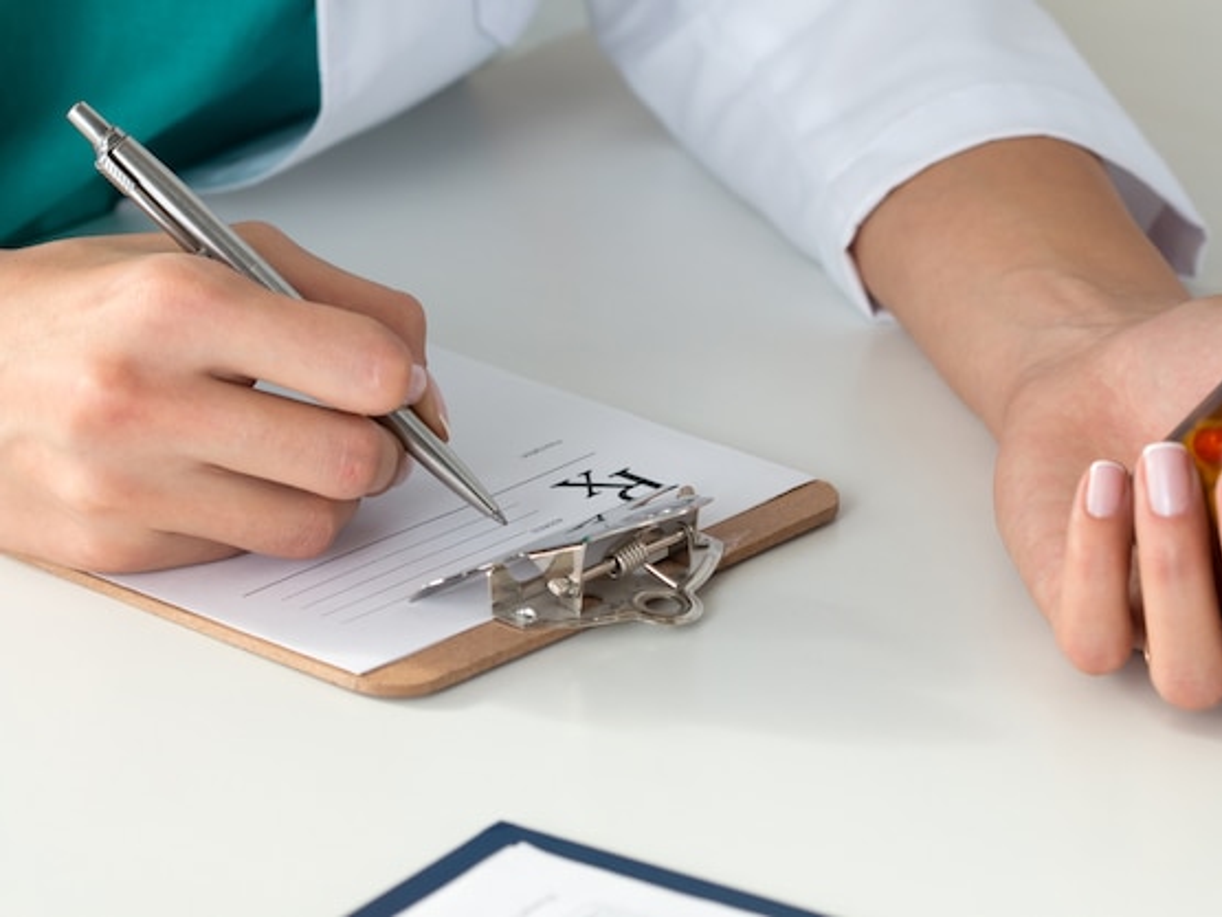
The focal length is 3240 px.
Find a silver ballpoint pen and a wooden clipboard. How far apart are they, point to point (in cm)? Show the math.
Silver ballpoint pen: at (251, 264), depth ≈ 80.8 cm
Wooden clipboard: at (489, 634), depth ≈ 78.2 cm
Difference across the image ≈ 10.9 cm
Depth difference = 80.8 - 78.2 = 2.6 cm
Total distance = sqrt(difference across the image^2 + depth difference^2) = sqrt(10.9^2 + 2.6^2) = 11.2 cm
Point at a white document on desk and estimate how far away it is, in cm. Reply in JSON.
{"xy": [453, 537], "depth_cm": 82.3}
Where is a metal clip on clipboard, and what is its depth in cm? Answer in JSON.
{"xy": [607, 568], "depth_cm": 79.8}
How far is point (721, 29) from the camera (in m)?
1.092
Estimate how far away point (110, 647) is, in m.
0.790
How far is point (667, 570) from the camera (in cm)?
81.0
